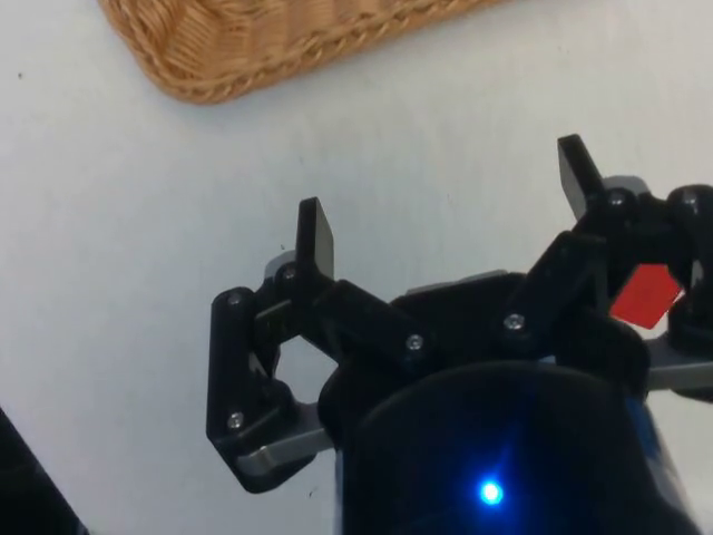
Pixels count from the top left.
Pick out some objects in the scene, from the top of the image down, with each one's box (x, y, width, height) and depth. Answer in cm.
brown wicker basket: [99, 0, 399, 104], 39.6 cm
red block: [611, 264, 71, 65], 43.2 cm

